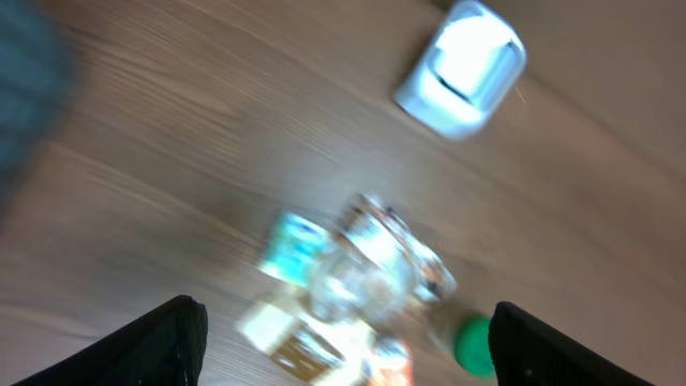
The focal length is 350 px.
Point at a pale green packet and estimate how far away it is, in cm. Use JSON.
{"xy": [298, 240], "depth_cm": 39.2}
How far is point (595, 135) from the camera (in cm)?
53.4
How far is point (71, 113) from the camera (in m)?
0.37
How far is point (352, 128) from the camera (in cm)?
44.1
